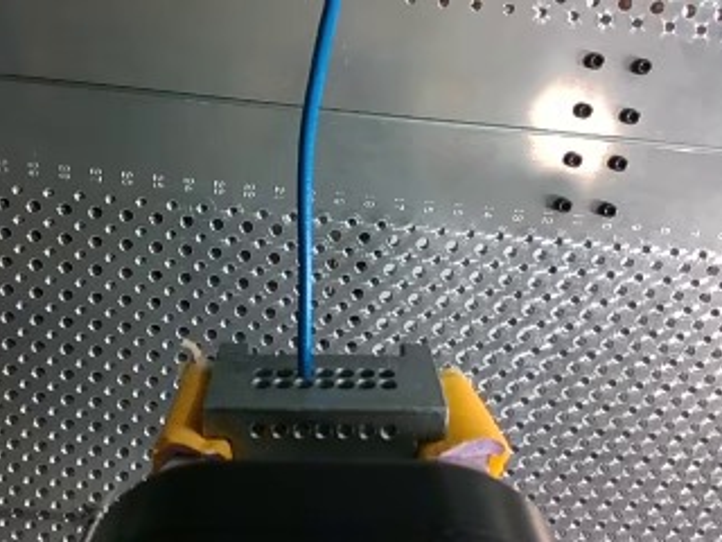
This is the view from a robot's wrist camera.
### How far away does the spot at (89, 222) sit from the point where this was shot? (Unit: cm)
44.2 cm

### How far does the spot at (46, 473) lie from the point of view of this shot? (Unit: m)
0.495 m

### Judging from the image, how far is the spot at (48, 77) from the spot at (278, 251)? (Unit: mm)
180 mm

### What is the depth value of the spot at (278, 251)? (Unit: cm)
45.7 cm

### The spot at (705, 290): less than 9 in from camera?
No

